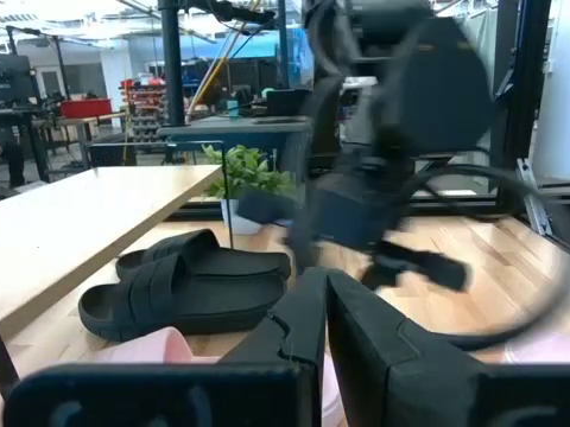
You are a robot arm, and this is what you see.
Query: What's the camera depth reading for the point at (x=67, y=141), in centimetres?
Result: Around 379.5 centimetres.
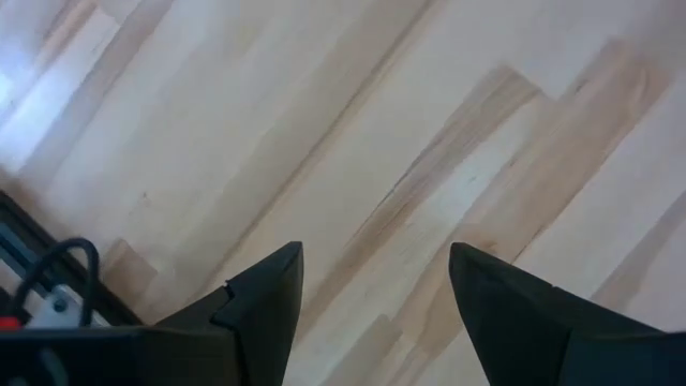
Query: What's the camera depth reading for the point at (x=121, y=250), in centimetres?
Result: Around 23.2 centimetres.
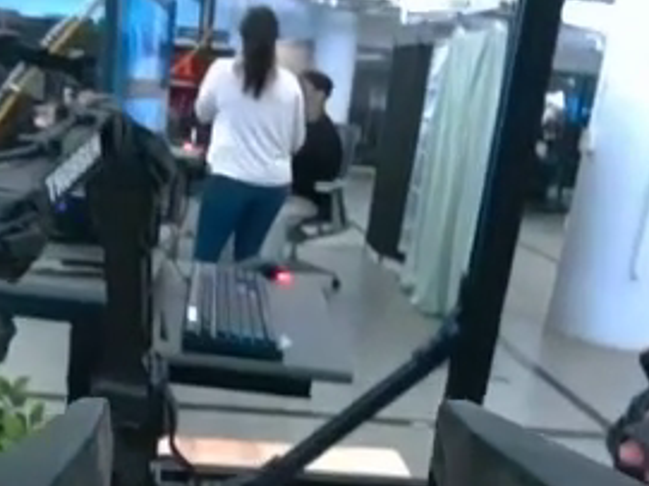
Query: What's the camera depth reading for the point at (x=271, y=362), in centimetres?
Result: Around 118.7 centimetres.
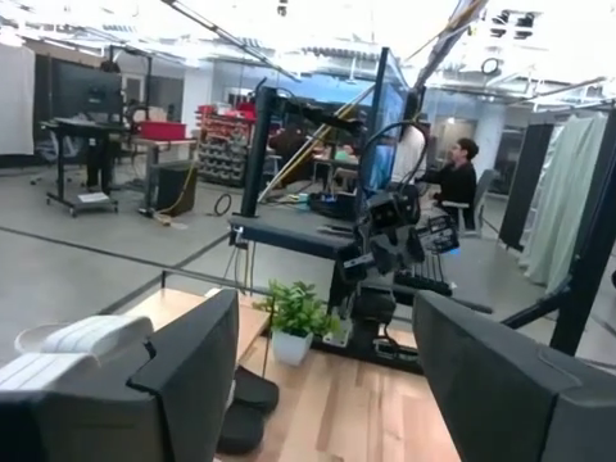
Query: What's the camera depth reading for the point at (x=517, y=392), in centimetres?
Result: Around 6.6 centimetres.
